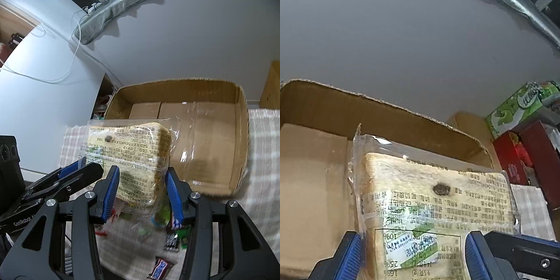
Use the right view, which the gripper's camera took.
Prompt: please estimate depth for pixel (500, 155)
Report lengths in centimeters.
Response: 90.3 centimeters

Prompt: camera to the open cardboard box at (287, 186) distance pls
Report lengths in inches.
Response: 8.5 inches

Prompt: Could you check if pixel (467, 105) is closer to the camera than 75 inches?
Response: yes

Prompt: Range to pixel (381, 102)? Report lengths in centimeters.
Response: 26.1 centimeters

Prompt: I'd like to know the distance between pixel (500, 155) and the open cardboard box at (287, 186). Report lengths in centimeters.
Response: 80.3 centimeters

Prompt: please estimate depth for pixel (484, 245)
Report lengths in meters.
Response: 0.098 meters

